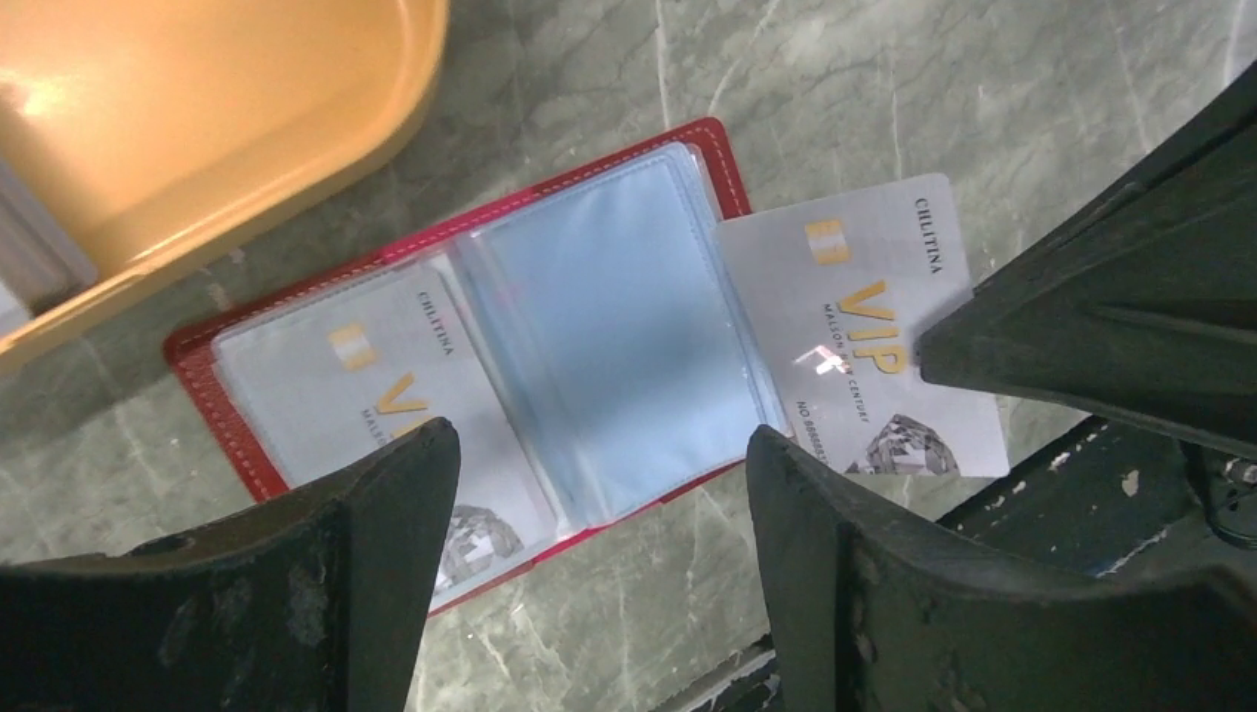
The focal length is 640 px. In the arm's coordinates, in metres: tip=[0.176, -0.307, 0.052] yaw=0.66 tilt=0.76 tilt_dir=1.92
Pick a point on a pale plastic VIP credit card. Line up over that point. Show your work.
Pale plastic VIP credit card: at (860, 334)
Going straight down, the gripper lands at: (570, 400)
Gap right in the image ≈ 0.064 m
Gap up in the image ≈ 0.024 m
Image right, in the arm's axes = (cos(yaw), sin(yaw)) = (cos(0.66), sin(0.66)) = (0.790, 0.613)
Image up, in the arm's axes = (-sin(yaw), cos(yaw)) = (-0.613, 0.790)
Move = gap right · image right + gap up · image up = 0.064 · (0.790, 0.613) + 0.024 · (-0.613, 0.790) = (0.036, 0.058) m
Goal = tip + move = (0.176, -0.307) + (0.036, 0.058) = (0.212, -0.249) m
Length of the move = √(0.036² + 0.058²) = 0.068 m
Lined up already (within 0.02 m)? 0.068 ≥ 0.02, so no
